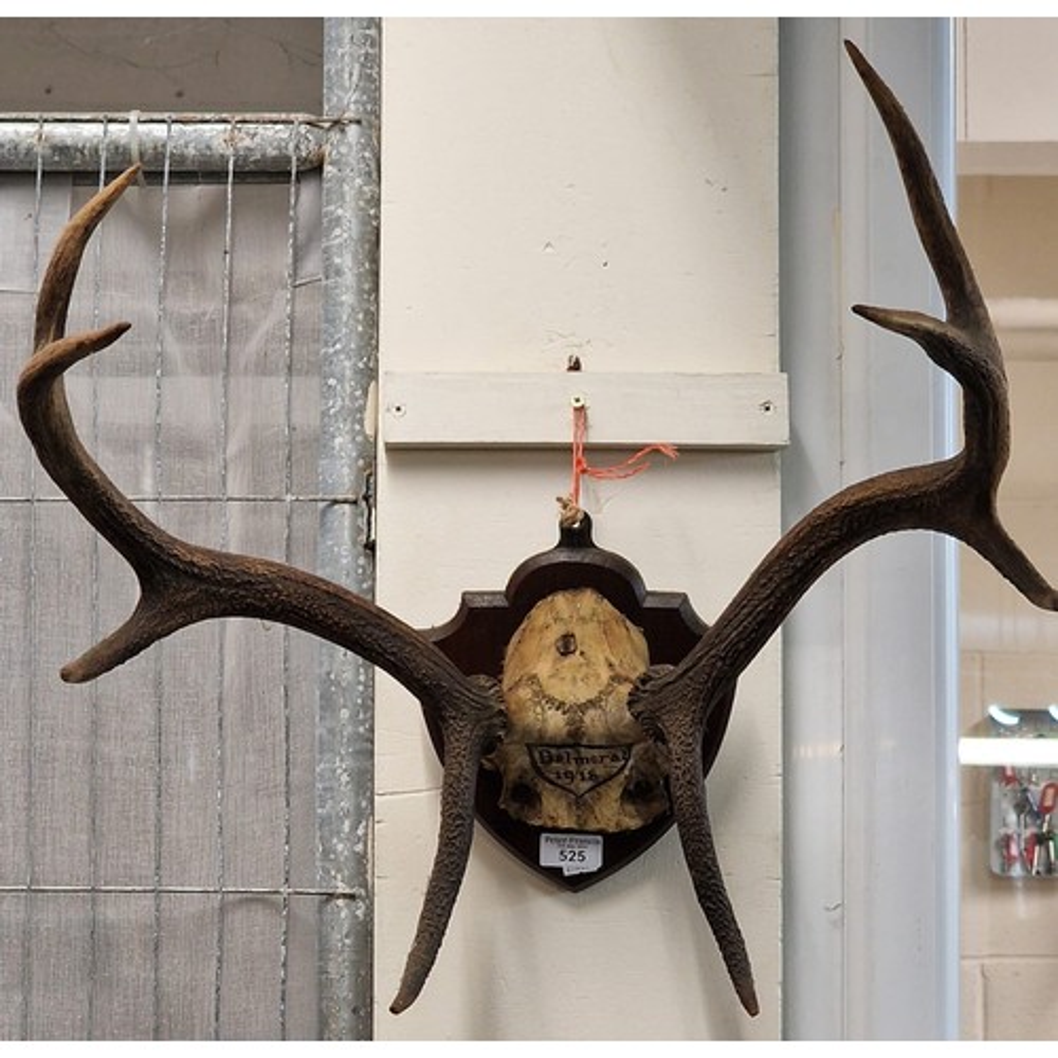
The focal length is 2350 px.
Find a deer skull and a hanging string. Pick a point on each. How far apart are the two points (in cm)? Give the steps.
Deer skull: pixel (578, 720), depth ≈ 172.5 cm
Hanging string: pixel (599, 470), depth ≈ 185.1 cm
Gap in the image plane ≈ 18.8 cm
Depth gap = 185.1 - 172.5 = 12.6 cm
Straight-line distance = √(gap in the image plane² + depth gap²) = √(18.8² + 12.6²) = 22.6 cm
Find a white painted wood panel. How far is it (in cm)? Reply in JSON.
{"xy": [602, 403], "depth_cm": 184.5}
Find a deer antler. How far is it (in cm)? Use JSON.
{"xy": [248, 587], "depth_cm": 167.0}
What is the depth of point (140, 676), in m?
1.914
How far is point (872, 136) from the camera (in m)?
1.907
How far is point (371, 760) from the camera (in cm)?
187.3
